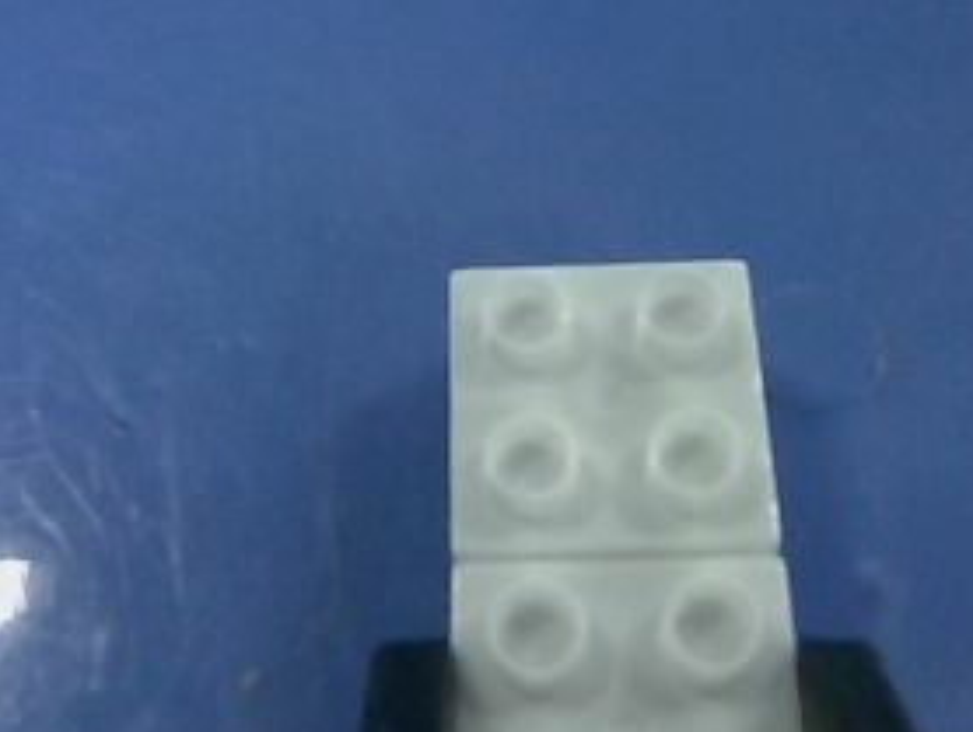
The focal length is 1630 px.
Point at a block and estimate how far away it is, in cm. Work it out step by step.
Position in the image: (610, 422)
Edges: (453, 413), (765, 406)
Size in pixels = √((765 - 453)² + (413 - 406)²) = 312 px
Real size ≈ 3.1 cm
Depth = focal length × real size / size in pixels = 1630 × 3.1 / 312 = 16.2 cm
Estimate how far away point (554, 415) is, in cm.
16.4
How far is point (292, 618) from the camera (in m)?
0.174
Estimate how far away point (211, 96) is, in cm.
21.4
